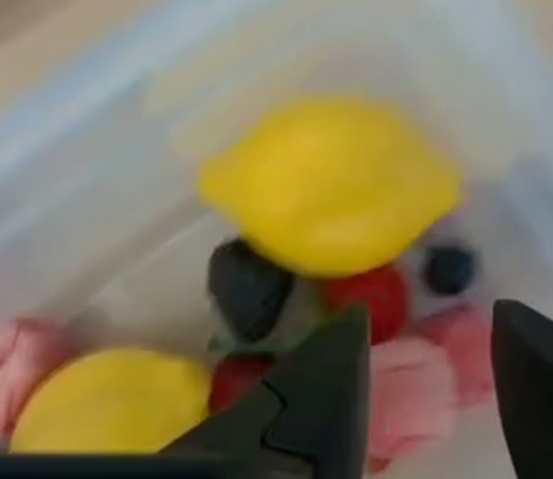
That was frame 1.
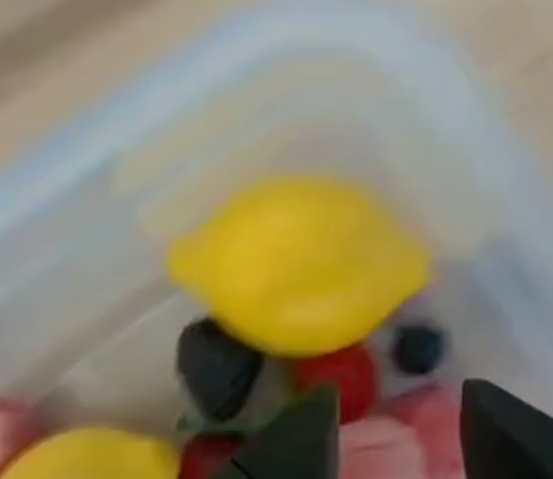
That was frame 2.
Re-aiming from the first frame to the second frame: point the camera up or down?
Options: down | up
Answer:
up
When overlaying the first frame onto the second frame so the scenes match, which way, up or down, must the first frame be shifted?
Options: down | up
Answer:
down
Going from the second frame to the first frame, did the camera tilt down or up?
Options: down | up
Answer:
down
